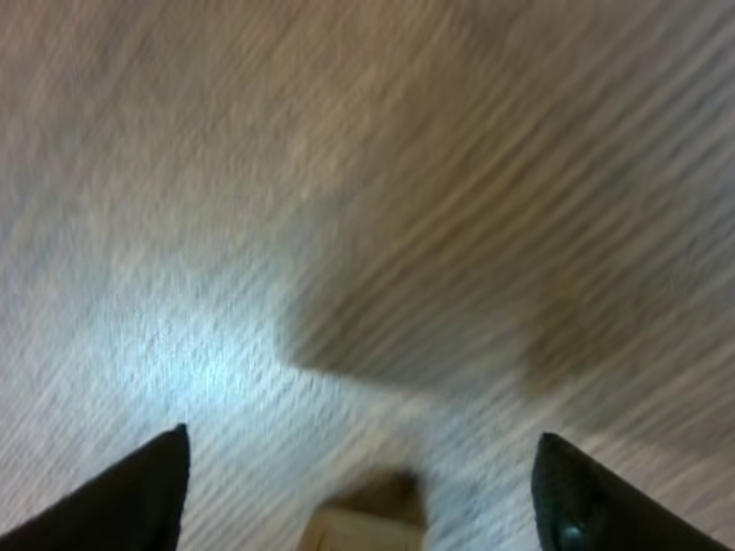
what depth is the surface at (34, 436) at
5.7 inches.
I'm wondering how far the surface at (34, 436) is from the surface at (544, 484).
5.6 inches.
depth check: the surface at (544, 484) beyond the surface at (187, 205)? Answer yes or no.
No.
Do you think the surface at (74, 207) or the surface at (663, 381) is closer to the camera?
The surface at (663, 381).
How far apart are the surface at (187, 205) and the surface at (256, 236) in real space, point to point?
0.7 inches.
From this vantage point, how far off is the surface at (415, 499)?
4.8 inches.
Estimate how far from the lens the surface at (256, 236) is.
4.5 inches.
